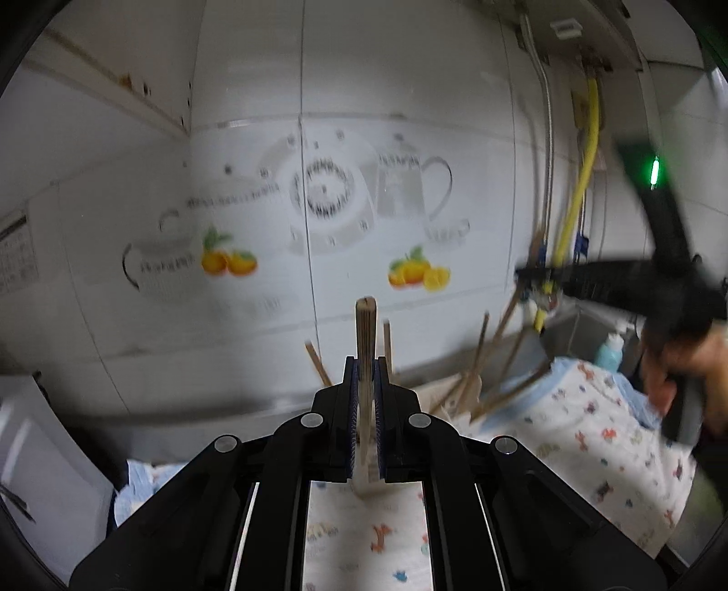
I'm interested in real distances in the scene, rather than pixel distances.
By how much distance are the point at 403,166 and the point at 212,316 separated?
0.963 feet

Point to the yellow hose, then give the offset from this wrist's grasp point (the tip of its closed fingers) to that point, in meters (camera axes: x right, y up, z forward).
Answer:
[578, 191], offset (0.366, 0.212, 0.228)

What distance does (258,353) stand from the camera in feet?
1.11

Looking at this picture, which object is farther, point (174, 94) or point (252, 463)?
point (174, 94)

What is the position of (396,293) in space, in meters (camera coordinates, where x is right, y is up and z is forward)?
(0.041, 0.001, 0.378)

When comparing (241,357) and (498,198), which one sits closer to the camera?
(241,357)

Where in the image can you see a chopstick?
[365,337]

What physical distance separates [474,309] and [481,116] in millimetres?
309

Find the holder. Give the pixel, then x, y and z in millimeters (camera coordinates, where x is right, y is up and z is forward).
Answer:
(448, 391), at (114, -135, 361)

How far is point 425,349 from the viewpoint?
0.43 m

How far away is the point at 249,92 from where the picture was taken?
22.3 cm

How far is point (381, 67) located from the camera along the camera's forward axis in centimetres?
25.8

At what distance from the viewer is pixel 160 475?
28.4cm

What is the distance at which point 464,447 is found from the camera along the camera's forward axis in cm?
6.7

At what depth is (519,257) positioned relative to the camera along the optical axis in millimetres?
443

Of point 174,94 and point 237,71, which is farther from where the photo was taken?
point 237,71

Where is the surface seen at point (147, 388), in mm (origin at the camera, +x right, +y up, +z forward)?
(-313, -133, 291)

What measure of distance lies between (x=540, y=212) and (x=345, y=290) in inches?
15.00

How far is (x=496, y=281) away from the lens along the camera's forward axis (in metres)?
0.44

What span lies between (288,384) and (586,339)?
0.69 m
